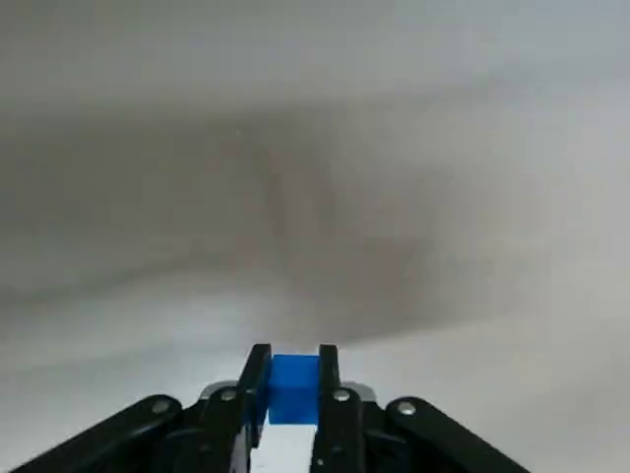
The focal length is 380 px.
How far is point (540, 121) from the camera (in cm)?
19.4
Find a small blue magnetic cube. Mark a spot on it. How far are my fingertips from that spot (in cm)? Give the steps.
Where the fingertips would meet: at (296, 366), depth: about 15.6 cm
Small blue magnetic cube: at (293, 379), depth: about 13.3 cm
Ahead = object depth - fingertip depth = 13.3 - 15.6 = -2.3 cm
Right of the fingertips: about 0.0 cm
Down from the fingertips: about -0.3 cm
Total distance = sqrt(ahead^2 + right^2 + down^2) = sqrt((-2.3)^2 + 0.0^2 + (-0.3)^2) = 2.3 cm
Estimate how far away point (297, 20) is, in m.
0.168
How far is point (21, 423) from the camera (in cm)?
22.5
